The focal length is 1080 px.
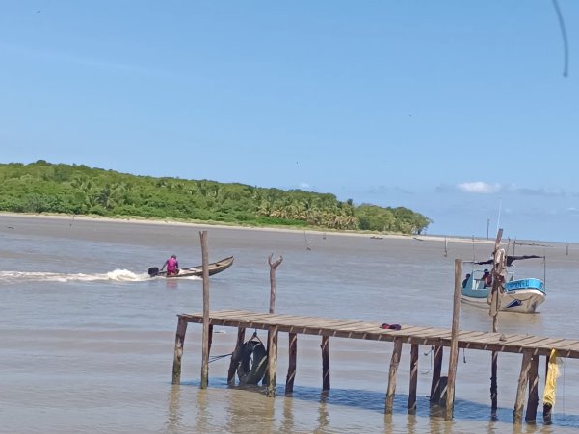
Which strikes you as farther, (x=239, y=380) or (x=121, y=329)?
(x=121, y=329)

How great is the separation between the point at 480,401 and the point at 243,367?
176 inches

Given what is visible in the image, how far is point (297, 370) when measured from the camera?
874 inches

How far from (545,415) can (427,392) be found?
3018 mm

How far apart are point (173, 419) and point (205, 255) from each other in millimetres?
3985

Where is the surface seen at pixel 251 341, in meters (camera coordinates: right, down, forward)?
(-0.71, 2.37, 20.60)

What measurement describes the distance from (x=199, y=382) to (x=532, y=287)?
21048 mm

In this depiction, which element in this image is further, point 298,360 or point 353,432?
point 298,360

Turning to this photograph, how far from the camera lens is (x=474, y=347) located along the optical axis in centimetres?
1789

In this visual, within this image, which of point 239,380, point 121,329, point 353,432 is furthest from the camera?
point 121,329

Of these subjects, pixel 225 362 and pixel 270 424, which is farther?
pixel 225 362

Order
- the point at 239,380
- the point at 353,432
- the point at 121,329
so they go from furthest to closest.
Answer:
1. the point at 121,329
2. the point at 239,380
3. the point at 353,432

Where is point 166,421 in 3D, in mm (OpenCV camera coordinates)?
(-1903, 3168, 16743)

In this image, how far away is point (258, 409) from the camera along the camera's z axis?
59.5ft

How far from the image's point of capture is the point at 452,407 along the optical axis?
17795 mm

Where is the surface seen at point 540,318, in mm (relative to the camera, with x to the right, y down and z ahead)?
(8619, 3469, 36849)

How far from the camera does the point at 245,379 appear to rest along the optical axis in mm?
20341

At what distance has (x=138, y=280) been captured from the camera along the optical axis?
41730mm

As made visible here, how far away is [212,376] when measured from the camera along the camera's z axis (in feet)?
69.2

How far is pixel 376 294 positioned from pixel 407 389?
66.1 feet

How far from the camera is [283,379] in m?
21.1

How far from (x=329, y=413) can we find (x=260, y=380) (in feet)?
8.65

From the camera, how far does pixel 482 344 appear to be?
17673 mm
